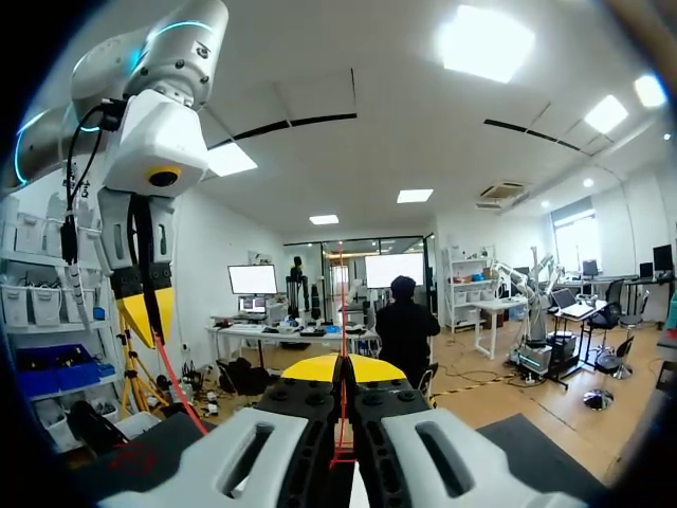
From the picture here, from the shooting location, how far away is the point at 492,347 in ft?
7.64

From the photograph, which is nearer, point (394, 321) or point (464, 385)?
point (394, 321)

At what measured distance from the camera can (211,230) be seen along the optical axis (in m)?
3.08

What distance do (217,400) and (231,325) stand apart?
886mm

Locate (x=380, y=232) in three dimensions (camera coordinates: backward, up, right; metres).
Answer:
(-5.350, 0.649, 0.882)

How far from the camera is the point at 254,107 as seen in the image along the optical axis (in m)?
1.41

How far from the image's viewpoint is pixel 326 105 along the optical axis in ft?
4.97

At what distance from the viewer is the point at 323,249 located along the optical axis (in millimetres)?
5315

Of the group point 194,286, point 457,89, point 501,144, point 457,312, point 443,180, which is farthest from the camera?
point 457,312

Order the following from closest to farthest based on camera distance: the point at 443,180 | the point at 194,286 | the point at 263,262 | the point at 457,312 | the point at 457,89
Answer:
the point at 457,89 → the point at 194,286 → the point at 443,180 → the point at 457,312 → the point at 263,262

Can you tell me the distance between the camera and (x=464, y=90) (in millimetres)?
1206

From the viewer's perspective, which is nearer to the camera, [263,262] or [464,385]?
[464,385]

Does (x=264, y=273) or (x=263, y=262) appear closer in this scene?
(x=264, y=273)

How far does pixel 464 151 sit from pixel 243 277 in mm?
3051

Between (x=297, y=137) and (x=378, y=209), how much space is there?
2.72 m

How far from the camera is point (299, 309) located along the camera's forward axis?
4.38 m

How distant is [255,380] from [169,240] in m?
1.96

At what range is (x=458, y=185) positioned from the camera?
124.24 inches

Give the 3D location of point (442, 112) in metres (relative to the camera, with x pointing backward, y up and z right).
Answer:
(-1.547, 1.317, 0.889)

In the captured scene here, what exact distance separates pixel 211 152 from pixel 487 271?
204.74 inches

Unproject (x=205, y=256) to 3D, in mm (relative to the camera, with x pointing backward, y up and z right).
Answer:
(-2935, 36, -2105)

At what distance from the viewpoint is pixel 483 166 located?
2434mm

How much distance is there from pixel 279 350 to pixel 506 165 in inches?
187.08
